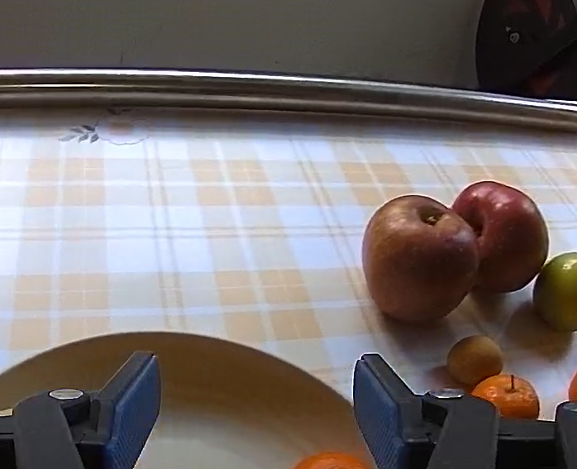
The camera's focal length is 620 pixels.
Tell me the distance from the camera to the spot at pixel (x=392, y=333).
Answer: around 32 cm
Compute the depth of the spot at pixel (x=9, y=246) in camera coordinates.
Answer: around 31 cm
I'm trying to tell which is farther from the camera, the spot at pixel (x=324, y=329) or the spot at pixel (x=266, y=457).
Answer: the spot at pixel (x=324, y=329)
What's the z-distance of the spot at pixel (x=334, y=284) from the camera?
Answer: around 34 cm
What's the depth of the spot at pixel (x=437, y=359) in this frame?
Answer: around 32 cm
How far into the scene is the spot at pixel (x=199, y=328), counting from the camera?
Answer: around 30 cm
